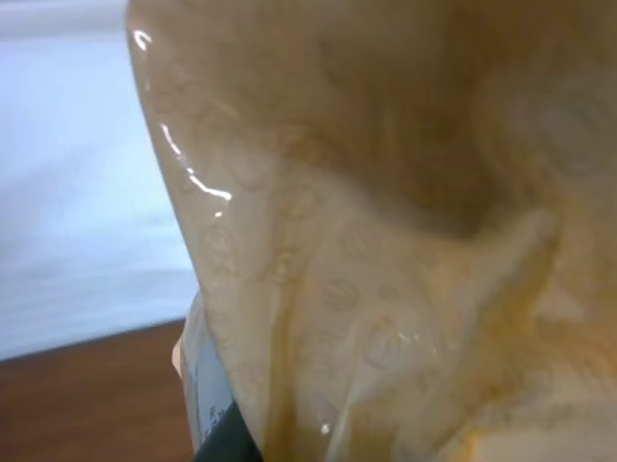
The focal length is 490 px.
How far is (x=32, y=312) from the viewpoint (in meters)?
0.514

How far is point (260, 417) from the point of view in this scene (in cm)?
7.3

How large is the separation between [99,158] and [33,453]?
0.312 metres

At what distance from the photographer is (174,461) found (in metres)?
0.496

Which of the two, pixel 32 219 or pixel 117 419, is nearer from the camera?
pixel 32 219

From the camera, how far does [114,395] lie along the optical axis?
1.764ft

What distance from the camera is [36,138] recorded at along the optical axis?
36.8cm

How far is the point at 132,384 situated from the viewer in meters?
0.545

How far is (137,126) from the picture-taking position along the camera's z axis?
382 millimetres

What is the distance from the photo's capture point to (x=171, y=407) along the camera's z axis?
1.744ft

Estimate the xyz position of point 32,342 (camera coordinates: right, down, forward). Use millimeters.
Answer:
(-298, 121, 550)

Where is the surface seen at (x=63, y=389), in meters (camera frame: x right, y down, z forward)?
(-0.260, 0.169, 0.542)

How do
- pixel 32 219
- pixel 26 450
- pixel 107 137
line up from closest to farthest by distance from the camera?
pixel 107 137, pixel 32 219, pixel 26 450

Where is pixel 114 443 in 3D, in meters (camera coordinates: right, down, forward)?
(-0.193, 0.213, 0.506)

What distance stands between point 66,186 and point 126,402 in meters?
0.251

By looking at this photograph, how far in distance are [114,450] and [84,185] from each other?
0.272 meters

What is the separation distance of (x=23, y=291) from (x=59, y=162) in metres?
0.168

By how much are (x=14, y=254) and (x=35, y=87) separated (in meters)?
0.177

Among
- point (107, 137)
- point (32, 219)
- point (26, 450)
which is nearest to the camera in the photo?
point (107, 137)

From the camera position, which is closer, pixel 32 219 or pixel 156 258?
pixel 32 219

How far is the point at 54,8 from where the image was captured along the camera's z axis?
0.305 metres

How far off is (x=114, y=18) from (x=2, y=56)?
0.245 feet

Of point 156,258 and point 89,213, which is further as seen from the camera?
point 156,258
